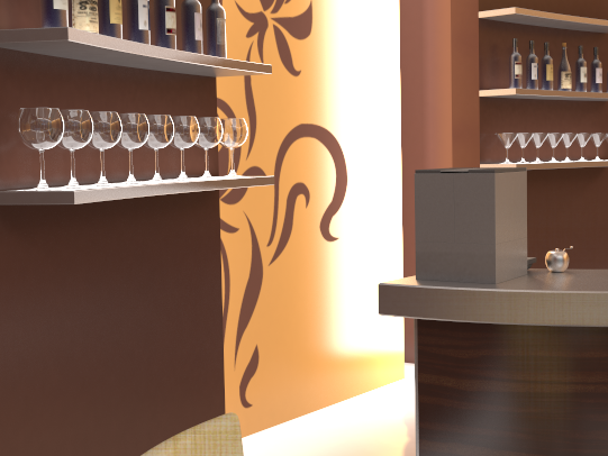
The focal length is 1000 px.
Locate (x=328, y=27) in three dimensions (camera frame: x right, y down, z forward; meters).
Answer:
(0.14, -1.16, 5.76)

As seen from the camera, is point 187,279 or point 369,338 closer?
point 187,279

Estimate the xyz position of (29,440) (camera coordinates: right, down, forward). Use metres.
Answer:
(-0.78, 0.61, 2.90)

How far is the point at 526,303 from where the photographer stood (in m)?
2.79

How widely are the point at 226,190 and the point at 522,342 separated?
2.56 meters

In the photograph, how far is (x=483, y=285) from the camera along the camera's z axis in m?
2.90

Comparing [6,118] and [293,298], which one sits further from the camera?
[293,298]

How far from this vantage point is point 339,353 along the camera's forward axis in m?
5.95

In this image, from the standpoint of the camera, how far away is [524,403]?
286 cm

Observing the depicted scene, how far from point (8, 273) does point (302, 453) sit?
8.33ft

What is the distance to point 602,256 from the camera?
6.51m

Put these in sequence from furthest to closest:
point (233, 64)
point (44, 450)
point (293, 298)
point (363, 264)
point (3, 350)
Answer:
point (363, 264) > point (293, 298) > point (233, 64) > point (44, 450) > point (3, 350)

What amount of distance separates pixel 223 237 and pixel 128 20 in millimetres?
2041

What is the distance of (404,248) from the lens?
22.8 feet

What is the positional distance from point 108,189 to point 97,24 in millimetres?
507

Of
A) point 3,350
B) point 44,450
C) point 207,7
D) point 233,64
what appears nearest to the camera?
point 3,350

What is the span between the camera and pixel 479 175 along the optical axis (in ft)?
9.61

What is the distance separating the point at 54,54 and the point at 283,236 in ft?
8.77

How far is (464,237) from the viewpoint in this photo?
9.75 feet

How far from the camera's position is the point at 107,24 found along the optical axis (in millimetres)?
3053

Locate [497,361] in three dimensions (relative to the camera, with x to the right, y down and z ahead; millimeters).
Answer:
(565, 389, 2885)

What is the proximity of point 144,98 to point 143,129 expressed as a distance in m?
0.39

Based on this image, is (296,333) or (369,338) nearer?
(296,333)
